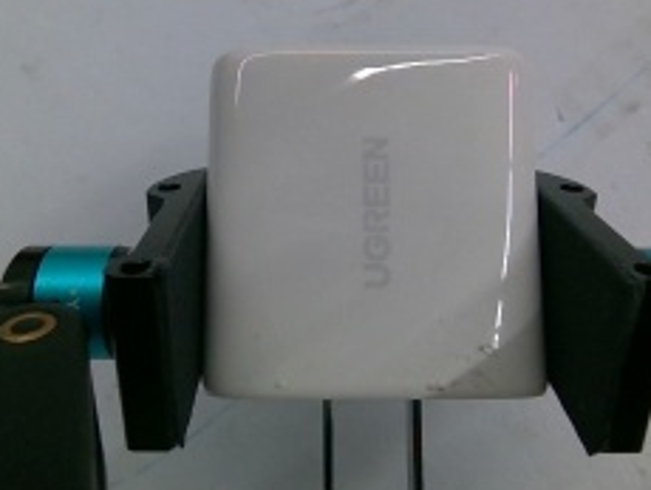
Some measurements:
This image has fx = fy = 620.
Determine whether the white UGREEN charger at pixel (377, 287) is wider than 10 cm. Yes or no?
No
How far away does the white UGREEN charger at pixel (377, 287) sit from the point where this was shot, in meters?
About 0.089 m
